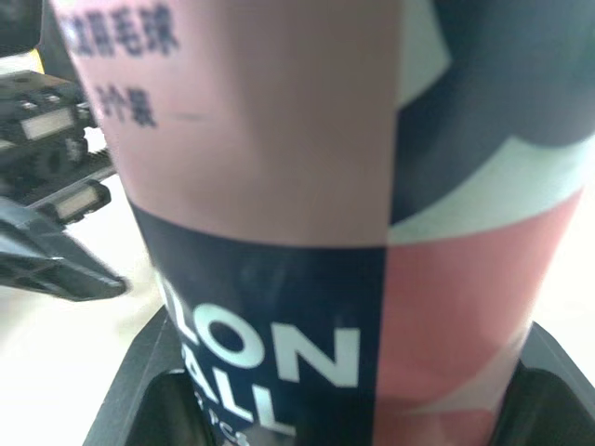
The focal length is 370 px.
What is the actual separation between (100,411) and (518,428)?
0.070 metres

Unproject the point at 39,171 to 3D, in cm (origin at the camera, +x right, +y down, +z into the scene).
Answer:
(-9.3, -2.0, 12.8)

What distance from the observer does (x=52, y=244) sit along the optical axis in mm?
107

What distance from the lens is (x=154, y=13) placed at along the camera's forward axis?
3.8 cm

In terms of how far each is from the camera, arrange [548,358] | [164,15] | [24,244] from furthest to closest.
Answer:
[24,244] > [548,358] > [164,15]

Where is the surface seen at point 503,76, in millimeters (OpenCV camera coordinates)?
(22, -16, 38)

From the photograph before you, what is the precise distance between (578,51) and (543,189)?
1.6cm

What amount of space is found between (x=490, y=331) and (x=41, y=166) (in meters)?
0.147

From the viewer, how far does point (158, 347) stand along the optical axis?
2.58 inches

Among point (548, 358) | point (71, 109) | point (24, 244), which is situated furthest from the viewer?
point (71, 109)

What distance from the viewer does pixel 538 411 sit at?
2.41 inches

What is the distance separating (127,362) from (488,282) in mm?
60

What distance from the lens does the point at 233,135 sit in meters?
0.042

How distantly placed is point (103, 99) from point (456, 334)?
6.0 cm

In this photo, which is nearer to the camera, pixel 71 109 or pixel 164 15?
pixel 164 15

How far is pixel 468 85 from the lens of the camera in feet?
0.125

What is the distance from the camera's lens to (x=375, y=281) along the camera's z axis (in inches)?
1.86

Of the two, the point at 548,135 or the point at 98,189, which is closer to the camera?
the point at 548,135

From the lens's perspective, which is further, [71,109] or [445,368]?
[71,109]

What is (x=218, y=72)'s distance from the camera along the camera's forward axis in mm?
39

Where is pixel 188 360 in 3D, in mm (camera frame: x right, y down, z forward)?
(-19, 22, 60)

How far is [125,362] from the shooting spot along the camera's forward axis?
63mm
